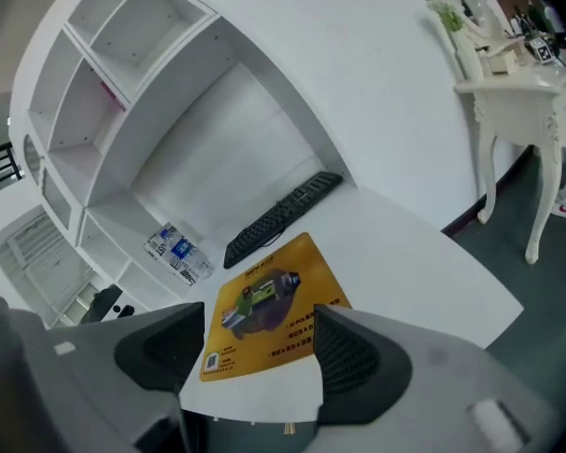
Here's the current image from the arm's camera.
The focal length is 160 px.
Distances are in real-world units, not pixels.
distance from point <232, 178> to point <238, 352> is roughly 57.6cm
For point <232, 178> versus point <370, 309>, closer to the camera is point <370, 309>.
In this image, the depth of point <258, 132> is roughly 53.1cm.
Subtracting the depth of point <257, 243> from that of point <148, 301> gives 10.6cm.
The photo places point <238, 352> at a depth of 22.0cm.
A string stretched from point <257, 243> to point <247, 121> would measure 43.0cm.
